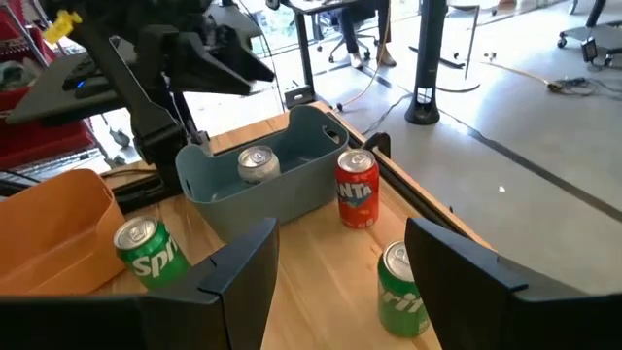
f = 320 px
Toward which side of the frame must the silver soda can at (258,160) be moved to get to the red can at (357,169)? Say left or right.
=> right
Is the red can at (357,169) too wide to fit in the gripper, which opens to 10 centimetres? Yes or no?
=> no
